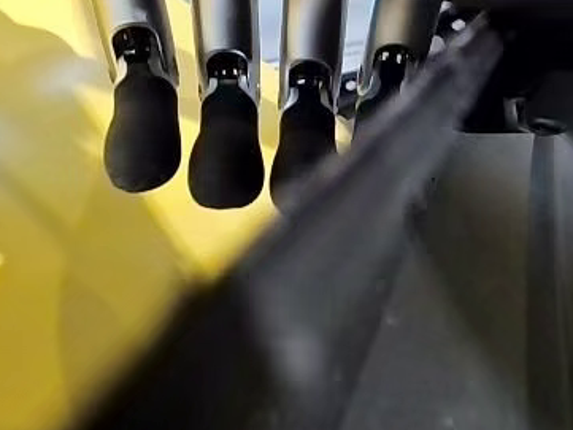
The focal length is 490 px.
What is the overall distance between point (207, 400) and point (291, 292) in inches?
1.16

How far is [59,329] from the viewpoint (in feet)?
0.41

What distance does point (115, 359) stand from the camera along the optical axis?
0.13 metres

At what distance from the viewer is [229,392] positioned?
0.352 feet

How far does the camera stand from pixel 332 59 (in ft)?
0.40

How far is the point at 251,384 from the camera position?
0.11m

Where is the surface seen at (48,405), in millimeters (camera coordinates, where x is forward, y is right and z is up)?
(114, -54, -43)

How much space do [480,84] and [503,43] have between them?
13mm

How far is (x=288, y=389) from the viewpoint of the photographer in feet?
0.35

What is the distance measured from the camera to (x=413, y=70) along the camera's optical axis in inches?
4.52

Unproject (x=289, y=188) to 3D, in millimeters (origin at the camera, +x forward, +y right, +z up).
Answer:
(113, 1, 6)

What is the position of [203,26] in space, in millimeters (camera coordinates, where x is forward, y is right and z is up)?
(120, -21, 47)

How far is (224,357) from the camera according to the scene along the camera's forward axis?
0.367 feet

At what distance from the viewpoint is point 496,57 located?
98mm

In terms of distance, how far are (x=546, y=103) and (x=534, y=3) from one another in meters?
0.04

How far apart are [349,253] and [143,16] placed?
0.08m

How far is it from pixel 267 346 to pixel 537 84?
0.254 feet
